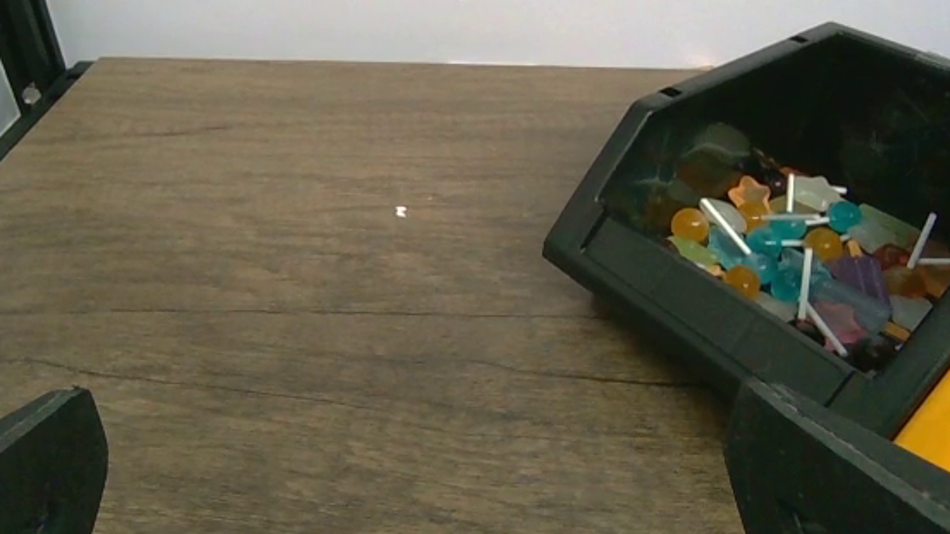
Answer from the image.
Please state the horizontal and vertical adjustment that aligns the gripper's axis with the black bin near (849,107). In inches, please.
Right: 8.0 inches and down: 1.1 inches
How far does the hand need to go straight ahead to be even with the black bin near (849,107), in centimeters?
~22.4 centimeters
